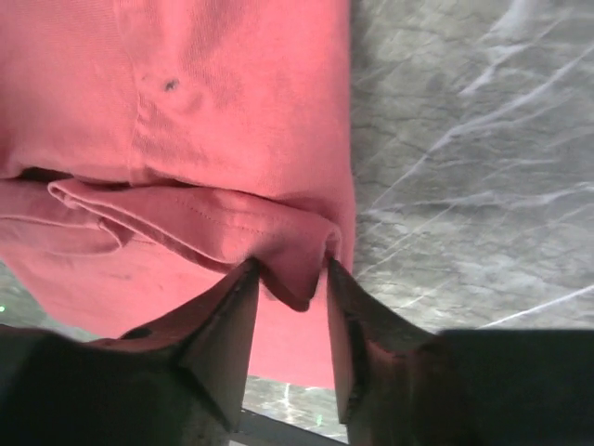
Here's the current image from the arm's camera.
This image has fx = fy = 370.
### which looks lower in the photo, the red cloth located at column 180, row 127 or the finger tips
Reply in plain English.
In the photo, the finger tips appear lower than the red cloth located at column 180, row 127.

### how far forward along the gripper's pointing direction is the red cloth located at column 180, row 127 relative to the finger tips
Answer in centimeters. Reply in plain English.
3.1 cm more.

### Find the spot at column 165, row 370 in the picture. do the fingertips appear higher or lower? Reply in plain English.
The fingertips are higher in the picture.

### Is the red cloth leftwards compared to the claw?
yep

